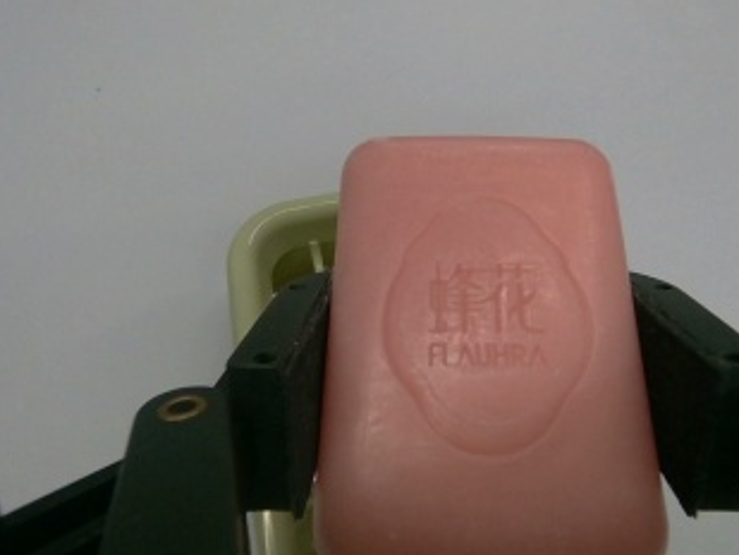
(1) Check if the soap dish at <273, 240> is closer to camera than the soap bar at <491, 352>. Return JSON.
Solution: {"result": false}
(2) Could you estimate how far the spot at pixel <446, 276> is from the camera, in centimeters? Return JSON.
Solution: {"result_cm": 8.2}
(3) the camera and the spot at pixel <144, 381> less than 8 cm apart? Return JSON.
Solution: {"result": false}
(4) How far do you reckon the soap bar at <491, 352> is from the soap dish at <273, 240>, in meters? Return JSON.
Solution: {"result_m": 0.098}
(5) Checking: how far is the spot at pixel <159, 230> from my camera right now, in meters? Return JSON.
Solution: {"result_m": 0.198}
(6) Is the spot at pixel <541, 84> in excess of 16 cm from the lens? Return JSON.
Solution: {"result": true}
